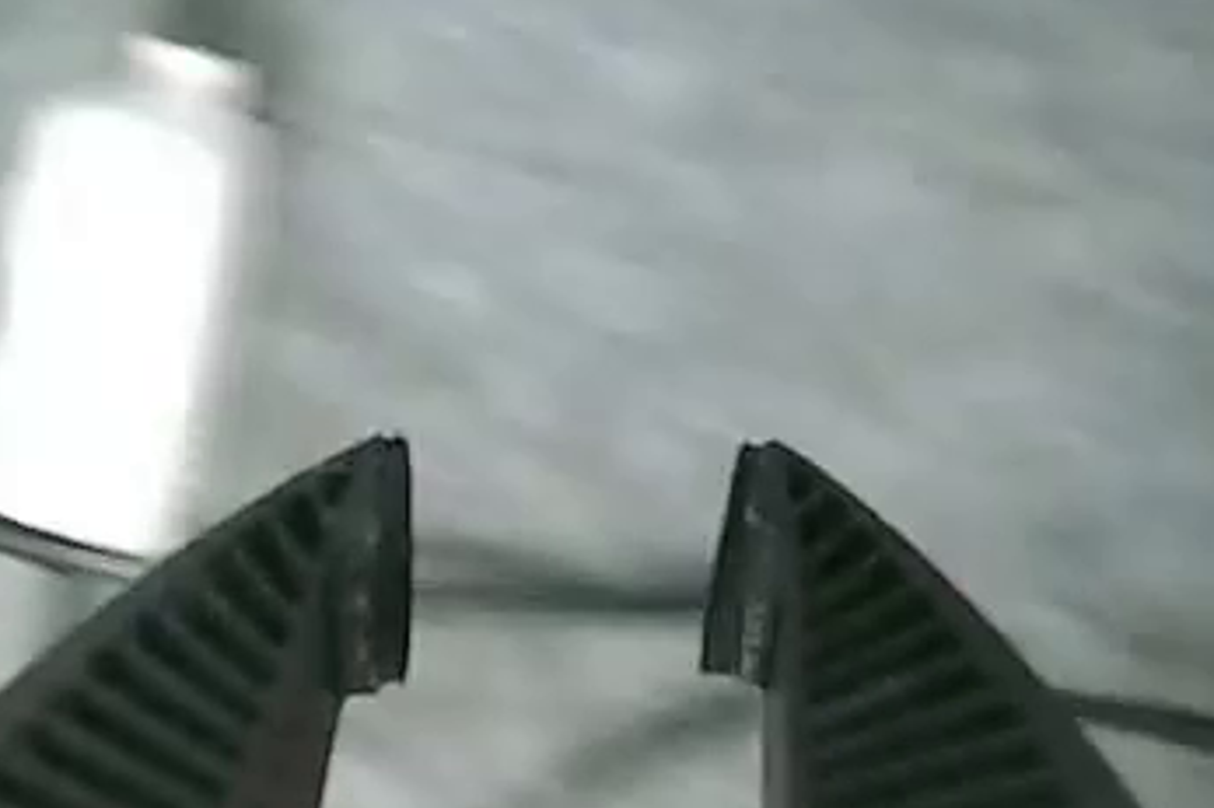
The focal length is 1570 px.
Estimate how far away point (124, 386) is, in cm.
19.1
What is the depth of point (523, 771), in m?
0.217
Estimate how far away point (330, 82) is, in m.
0.198
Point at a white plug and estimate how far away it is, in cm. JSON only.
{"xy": [138, 180], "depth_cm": 17.8}
